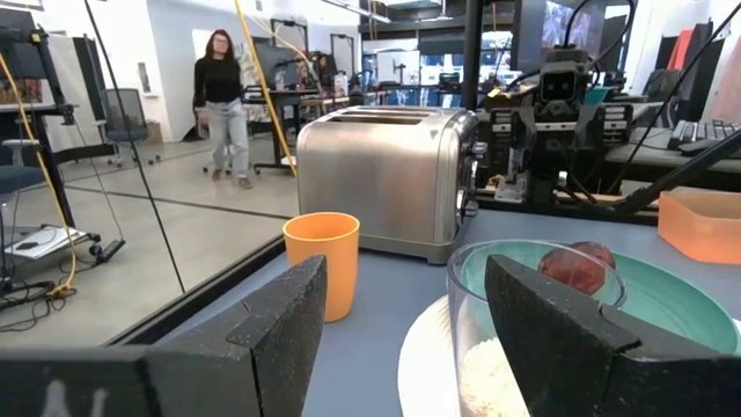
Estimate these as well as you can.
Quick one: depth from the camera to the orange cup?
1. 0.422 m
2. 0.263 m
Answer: 1
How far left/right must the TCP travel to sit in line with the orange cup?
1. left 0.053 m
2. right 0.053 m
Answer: 1
